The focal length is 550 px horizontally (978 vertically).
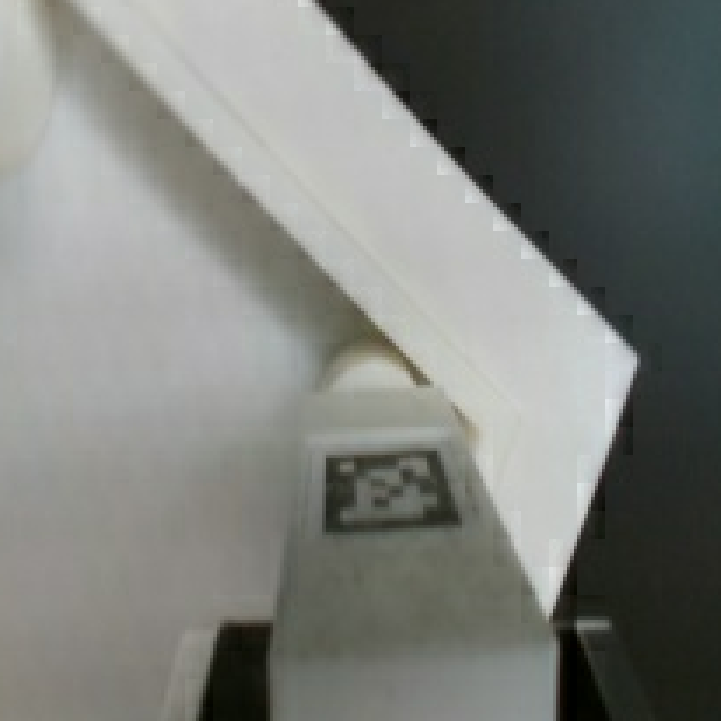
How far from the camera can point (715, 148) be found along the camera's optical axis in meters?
0.151

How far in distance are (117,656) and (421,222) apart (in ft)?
0.359

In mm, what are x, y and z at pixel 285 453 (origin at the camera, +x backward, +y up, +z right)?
(-152, -14, -21)

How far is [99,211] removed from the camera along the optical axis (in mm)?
147

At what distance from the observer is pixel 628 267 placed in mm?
153

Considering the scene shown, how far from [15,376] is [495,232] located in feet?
0.417

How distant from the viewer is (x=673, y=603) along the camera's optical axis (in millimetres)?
160

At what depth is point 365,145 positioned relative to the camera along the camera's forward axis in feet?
0.396

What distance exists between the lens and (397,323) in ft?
0.406

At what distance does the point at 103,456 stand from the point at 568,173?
0.134m

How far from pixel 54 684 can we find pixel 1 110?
8.9cm

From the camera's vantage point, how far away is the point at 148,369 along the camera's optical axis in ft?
0.492

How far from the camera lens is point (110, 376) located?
0.150 m

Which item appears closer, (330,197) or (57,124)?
(330,197)

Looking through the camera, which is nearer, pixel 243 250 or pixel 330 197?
pixel 330 197

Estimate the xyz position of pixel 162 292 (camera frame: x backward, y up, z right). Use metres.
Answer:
(-0.149, 0.010, -0.053)

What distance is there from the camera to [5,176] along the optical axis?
14.5 centimetres

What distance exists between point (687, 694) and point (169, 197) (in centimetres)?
16.7

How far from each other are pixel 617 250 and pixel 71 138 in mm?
147

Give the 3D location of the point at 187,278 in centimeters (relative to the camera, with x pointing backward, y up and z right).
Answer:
(-14.8, 1.2, -4.6)
